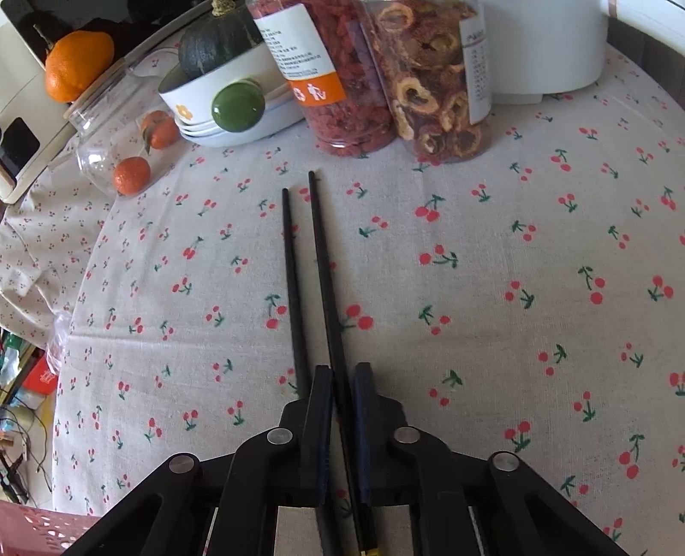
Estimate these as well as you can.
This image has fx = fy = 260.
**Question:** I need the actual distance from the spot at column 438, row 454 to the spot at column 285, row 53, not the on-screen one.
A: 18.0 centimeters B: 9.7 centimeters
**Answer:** A

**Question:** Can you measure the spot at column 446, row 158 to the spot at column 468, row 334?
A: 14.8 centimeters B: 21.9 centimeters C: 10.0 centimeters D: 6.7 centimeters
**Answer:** C

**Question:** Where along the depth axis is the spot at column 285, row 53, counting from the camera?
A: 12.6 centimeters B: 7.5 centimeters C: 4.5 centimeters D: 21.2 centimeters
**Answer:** A

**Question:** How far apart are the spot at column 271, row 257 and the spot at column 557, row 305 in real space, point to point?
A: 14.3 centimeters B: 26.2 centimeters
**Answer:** A

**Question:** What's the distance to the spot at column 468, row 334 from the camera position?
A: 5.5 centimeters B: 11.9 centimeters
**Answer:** B

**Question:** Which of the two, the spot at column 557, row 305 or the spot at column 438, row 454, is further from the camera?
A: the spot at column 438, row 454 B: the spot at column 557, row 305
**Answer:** B

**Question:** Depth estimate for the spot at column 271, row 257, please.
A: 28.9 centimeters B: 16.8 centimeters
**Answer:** B

